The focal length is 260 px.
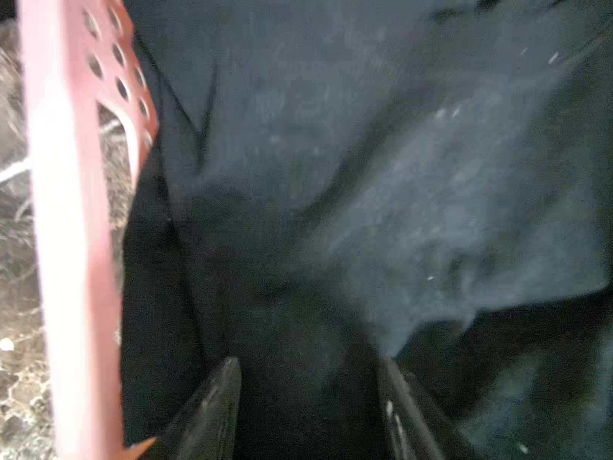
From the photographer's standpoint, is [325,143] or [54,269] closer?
[54,269]

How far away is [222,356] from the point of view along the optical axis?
0.341 feet

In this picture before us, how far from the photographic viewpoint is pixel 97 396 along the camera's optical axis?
74 millimetres

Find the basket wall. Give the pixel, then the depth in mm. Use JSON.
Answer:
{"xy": [66, 239], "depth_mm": 75}

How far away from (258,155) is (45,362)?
0.17 m

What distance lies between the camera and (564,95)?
0.11 metres

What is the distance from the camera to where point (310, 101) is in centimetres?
10.9

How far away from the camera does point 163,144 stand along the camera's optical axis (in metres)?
0.11

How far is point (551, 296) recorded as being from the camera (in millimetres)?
101

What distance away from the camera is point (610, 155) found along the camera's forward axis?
0.341ft

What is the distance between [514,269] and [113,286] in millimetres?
147

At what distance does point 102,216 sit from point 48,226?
0.01m

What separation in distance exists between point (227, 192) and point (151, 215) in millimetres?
35

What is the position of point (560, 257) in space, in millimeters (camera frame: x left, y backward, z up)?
(-100, -101, -10)

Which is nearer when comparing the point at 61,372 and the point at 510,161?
the point at 61,372

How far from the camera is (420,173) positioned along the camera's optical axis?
105 mm

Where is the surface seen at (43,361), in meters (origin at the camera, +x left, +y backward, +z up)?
(0.148, -0.147, -0.069)

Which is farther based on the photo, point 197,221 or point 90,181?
point 197,221
